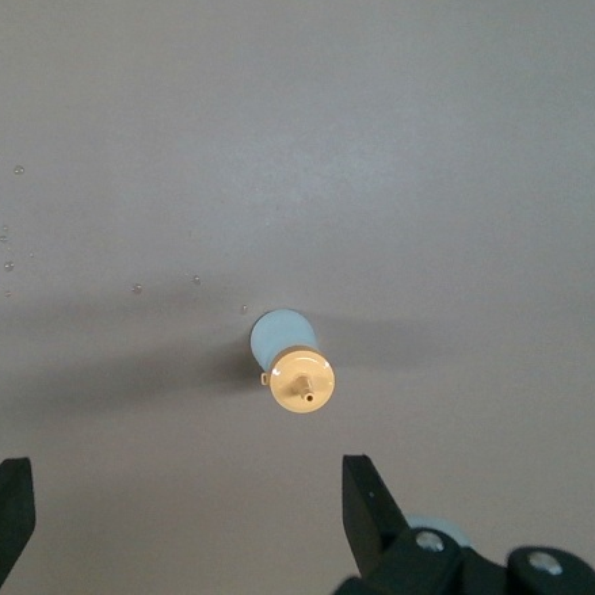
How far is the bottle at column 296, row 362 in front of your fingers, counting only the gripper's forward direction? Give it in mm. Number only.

260

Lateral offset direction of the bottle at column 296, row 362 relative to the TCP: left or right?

right

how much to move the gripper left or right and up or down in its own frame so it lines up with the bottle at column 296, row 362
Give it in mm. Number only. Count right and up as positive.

(72, -45)

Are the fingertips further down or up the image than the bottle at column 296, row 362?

down

